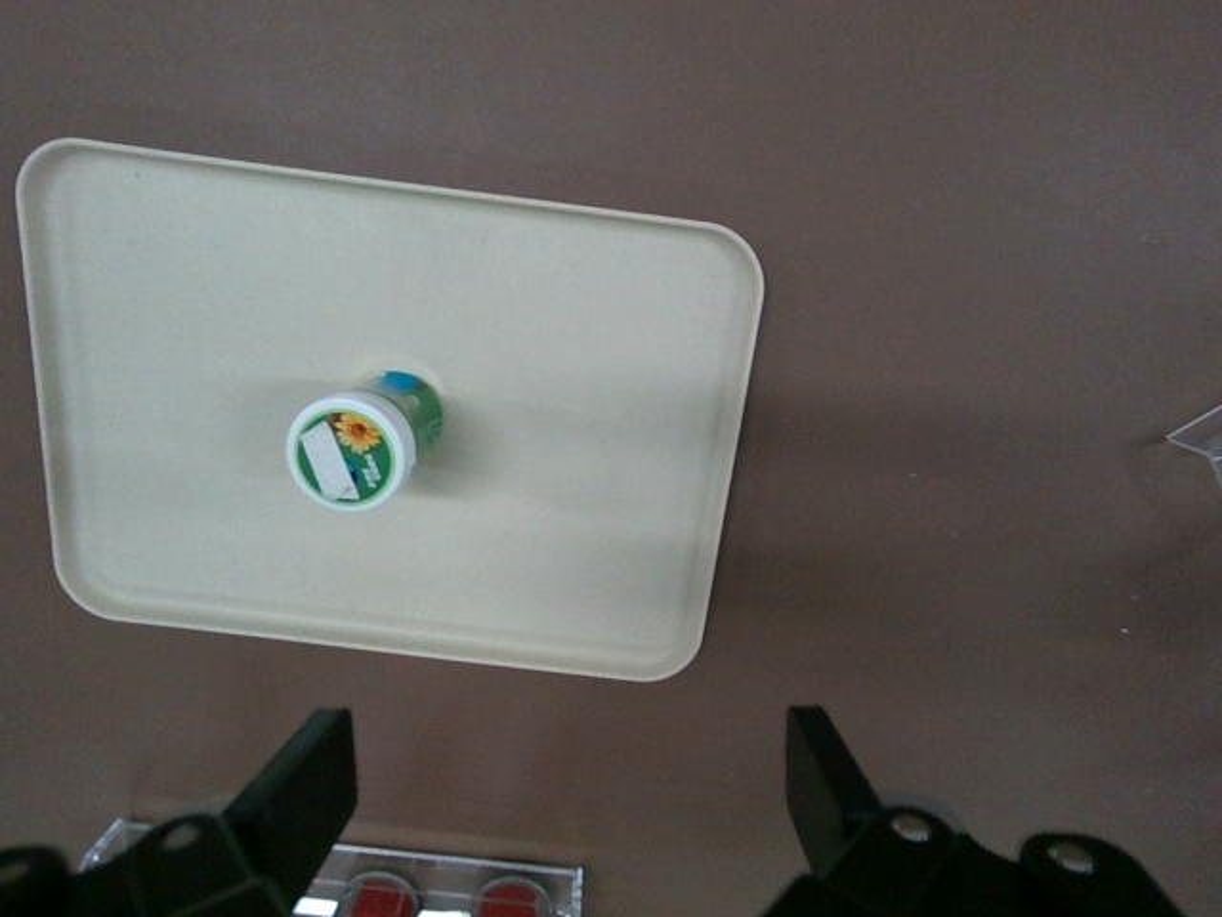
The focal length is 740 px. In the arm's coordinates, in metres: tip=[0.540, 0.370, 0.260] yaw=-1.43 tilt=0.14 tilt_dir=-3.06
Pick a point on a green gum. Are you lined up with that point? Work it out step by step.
Green gum: pixel (354, 449)
Going straight down, the gripper lands at: (607, 425)
Error right in the image ≈ -0.111 m
Error up in the image ≈ 0.011 m, after correcting for the viewing angle (in raw pixels, the point is below the landing spot)
Image right, in the arm's axes = (cos(yaw), sin(yaw)) = (cos(-1.43), sin(-1.43)) = (0.140, -0.990)
Image up, in the arm's axes = (-sin(yaw), cos(yaw)) = (0.990, 0.140)
Move = error right × image right + error up × image up = -0.111 × (0.140, -0.990) + 0.011 × (0.990, 0.140) = (-0.005, 0.111) m
Target = tip + move = (0.540, 0.370) + (-0.005, 0.111) = (0.535, 0.481) m
Distance to move = √((-0.005)² + 0.111²) = 0.111 m
Lined up (within 0.02 m)? 0.111 ≥ 0.02, so no
